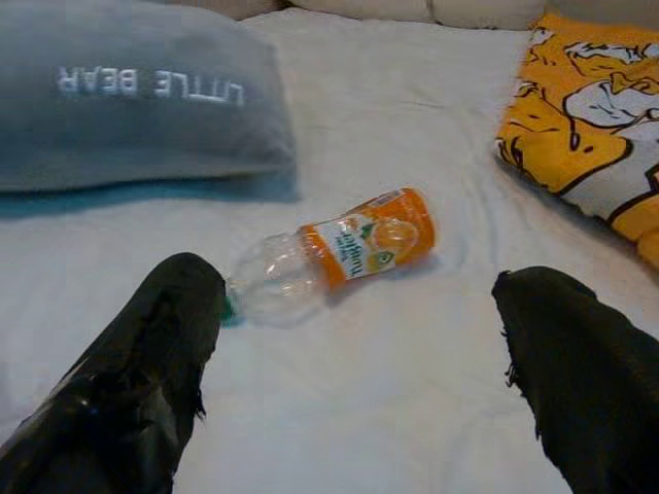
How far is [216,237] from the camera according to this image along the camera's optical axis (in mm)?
364

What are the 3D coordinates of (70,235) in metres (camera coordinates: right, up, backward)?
(-0.231, 0.008, -0.370)

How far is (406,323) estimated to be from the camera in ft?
0.96

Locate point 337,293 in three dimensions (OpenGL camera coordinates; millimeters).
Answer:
(5, -38, -315)

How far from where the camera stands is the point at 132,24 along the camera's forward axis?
0.37 metres

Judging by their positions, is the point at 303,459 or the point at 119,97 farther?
the point at 119,97

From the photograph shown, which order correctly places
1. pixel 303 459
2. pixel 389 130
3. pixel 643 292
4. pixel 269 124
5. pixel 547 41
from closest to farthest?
pixel 303 459 < pixel 643 292 < pixel 269 124 < pixel 389 130 < pixel 547 41

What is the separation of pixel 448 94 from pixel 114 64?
1.531ft

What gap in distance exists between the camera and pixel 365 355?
27.5 cm

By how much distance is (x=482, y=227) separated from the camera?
0.37 meters

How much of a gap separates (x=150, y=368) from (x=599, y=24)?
1.13m

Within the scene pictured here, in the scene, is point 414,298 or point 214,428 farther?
point 414,298

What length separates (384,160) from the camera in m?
0.47

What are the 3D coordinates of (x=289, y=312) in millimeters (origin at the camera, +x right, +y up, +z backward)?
(-29, -50, -303)

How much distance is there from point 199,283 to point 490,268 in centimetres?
29.0

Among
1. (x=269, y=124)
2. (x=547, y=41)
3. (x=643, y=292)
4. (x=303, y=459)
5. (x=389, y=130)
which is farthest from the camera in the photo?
(x=547, y=41)

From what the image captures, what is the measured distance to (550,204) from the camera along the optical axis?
39.8 cm

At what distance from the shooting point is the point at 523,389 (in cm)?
9.1

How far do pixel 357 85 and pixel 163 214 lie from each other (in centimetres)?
40.3

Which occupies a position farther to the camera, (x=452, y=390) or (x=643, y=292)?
(x=643, y=292)

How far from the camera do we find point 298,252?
344mm

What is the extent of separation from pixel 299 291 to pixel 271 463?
0.404ft

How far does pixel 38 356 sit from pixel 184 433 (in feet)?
0.92
